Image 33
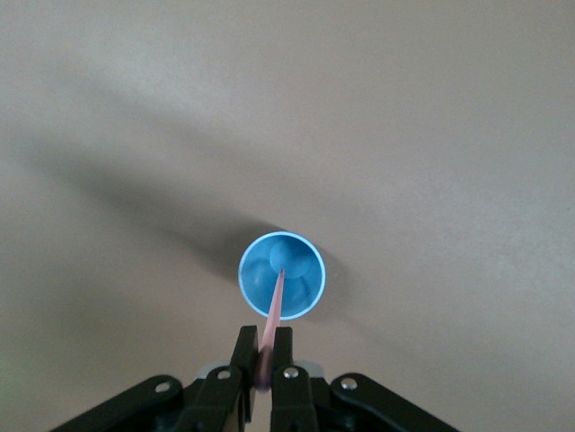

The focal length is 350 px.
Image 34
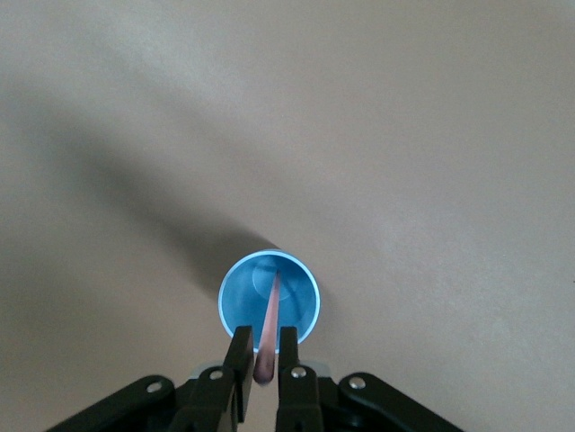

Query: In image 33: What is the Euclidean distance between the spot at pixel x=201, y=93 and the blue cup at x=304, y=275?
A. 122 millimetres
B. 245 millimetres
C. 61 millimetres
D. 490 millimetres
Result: B
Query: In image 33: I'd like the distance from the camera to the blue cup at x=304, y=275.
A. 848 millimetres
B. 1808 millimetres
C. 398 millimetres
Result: C
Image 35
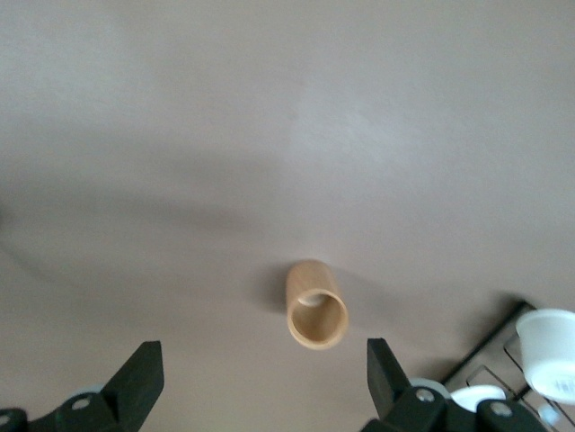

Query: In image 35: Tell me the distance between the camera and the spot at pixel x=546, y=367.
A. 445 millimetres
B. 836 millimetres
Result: A
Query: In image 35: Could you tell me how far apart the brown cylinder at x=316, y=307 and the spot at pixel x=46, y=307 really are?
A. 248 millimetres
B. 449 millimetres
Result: B
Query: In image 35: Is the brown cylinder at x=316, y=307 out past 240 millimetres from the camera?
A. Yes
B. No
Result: A
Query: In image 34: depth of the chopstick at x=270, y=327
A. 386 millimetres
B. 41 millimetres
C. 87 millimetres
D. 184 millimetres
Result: D
